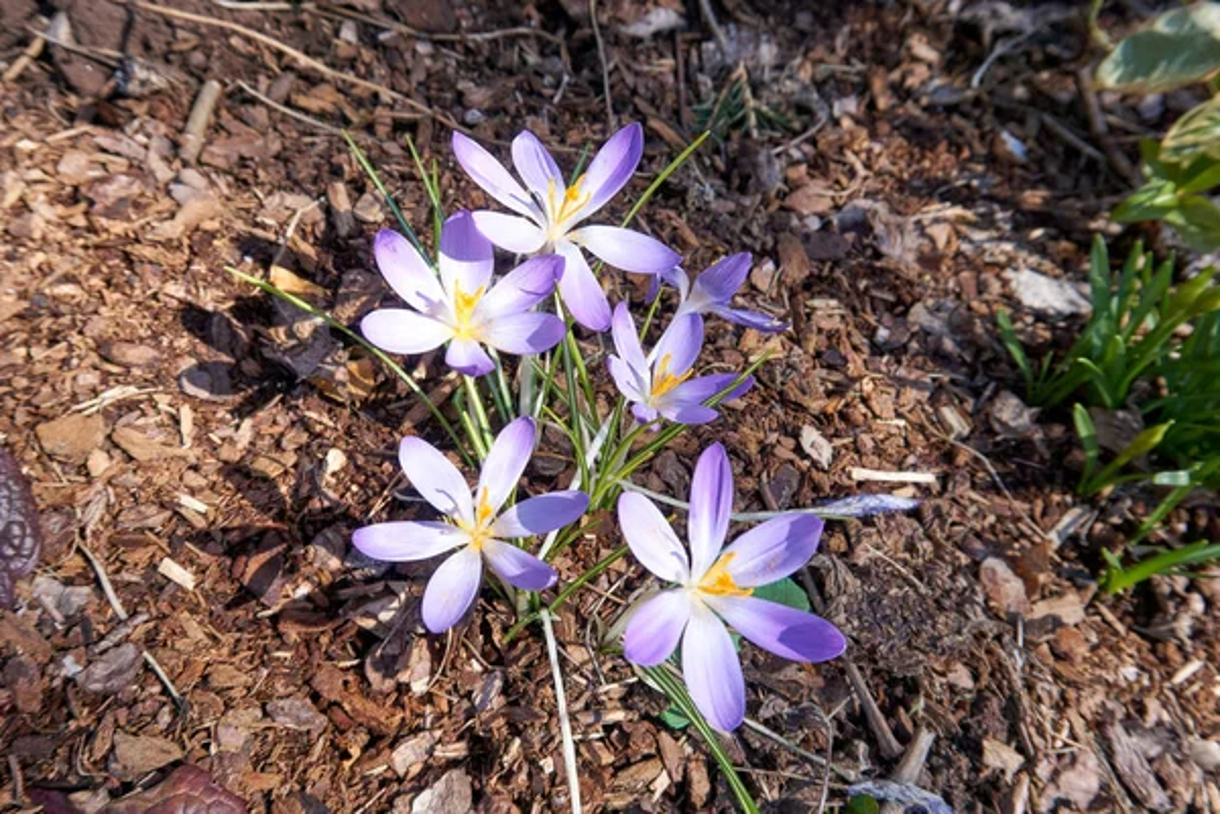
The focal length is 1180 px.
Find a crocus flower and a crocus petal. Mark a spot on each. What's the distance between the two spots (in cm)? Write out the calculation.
Crocus flower: pixel (718, 591), depth ≈ 28.4 cm
Crocus petal: pixel (781, 627), depth ≈ 27.8 cm
Difference in the image plane ≈ 1.6 cm
Depth difference = 28.4 - 27.8 = 0.6 cm
Straight-line distance = √(difference in the image plane² + depth difference²) = √(1.6² + 0.6²) = 1.7 cm
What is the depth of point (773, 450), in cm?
40.7
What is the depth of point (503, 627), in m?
0.345
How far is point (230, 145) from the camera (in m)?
0.421
